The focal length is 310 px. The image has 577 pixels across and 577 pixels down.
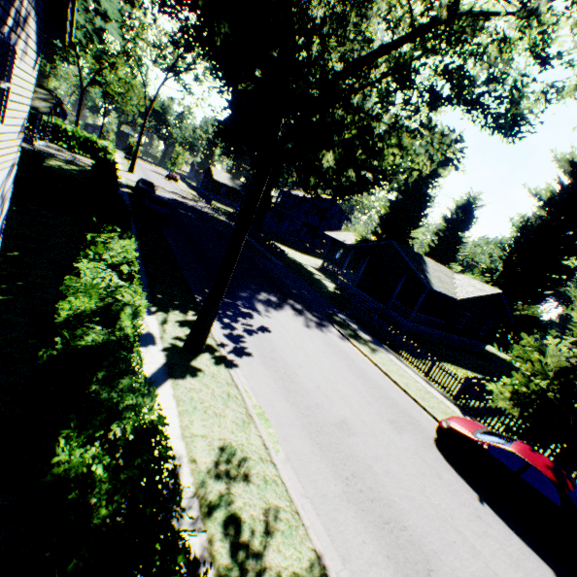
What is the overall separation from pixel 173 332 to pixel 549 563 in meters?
12.4

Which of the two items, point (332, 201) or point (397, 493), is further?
point (332, 201)

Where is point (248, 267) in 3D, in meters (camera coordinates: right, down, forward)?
(-3.14, -1.63, 24.43)

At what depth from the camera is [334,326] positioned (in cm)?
1925

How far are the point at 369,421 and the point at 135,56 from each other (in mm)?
57049

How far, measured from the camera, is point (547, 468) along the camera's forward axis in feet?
30.2

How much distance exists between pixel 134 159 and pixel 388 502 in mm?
56094

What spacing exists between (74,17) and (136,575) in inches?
425

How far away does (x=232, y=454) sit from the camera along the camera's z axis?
22.6ft

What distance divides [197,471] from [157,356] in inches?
154

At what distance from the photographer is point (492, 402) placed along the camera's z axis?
47.7 ft

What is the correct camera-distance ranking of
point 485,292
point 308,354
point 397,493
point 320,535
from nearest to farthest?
point 320,535 → point 397,493 → point 308,354 → point 485,292

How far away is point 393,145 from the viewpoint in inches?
317

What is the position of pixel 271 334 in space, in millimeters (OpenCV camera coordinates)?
(-769, 2103, 14183)

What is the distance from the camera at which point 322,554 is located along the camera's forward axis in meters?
5.61

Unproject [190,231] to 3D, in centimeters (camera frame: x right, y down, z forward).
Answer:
(-870, -507, 2801)

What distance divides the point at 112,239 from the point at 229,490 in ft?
28.6

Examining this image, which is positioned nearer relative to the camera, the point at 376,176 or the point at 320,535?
the point at 320,535

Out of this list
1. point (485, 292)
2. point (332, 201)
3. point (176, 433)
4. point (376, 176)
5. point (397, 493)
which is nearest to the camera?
point (176, 433)

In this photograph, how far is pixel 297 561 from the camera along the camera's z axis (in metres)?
5.31

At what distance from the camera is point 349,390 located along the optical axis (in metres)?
12.3

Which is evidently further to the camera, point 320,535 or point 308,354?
point 308,354

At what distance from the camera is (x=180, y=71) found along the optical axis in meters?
45.2
